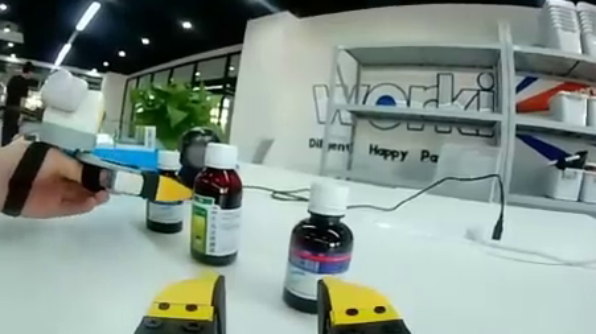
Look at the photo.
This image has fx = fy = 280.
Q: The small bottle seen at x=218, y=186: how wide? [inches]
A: Looks like 1.7 in.
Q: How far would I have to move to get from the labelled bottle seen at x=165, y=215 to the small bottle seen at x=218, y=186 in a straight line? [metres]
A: 0.113 m or so.
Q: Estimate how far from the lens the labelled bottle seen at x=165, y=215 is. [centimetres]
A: 30.7 cm, roughly.
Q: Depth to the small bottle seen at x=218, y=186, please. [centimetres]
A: Depth: 24.6 cm.
